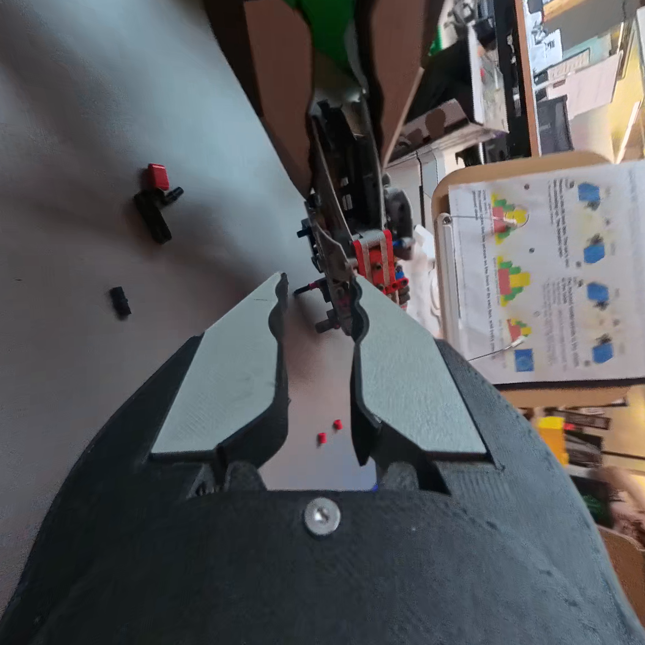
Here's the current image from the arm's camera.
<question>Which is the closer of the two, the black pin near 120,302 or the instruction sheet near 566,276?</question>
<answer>The black pin</answer>
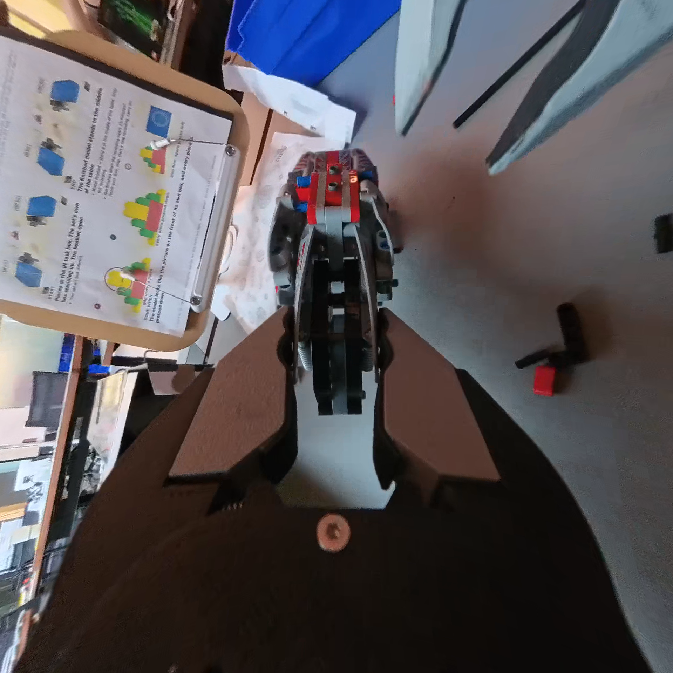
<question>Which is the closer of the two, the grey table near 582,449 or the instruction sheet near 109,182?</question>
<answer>The grey table</answer>
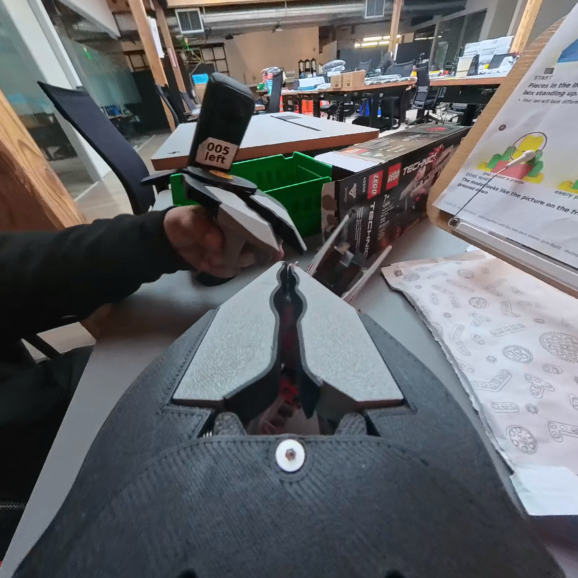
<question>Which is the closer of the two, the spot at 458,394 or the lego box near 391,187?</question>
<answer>The spot at 458,394</answer>
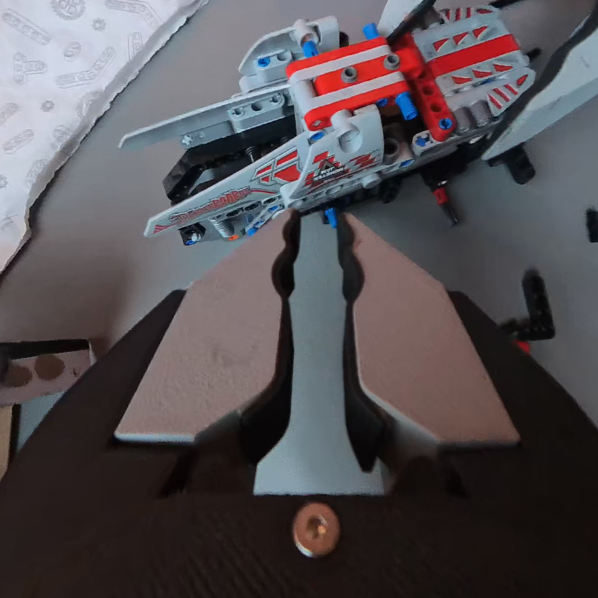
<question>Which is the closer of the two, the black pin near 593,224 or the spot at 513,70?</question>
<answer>The spot at 513,70</answer>
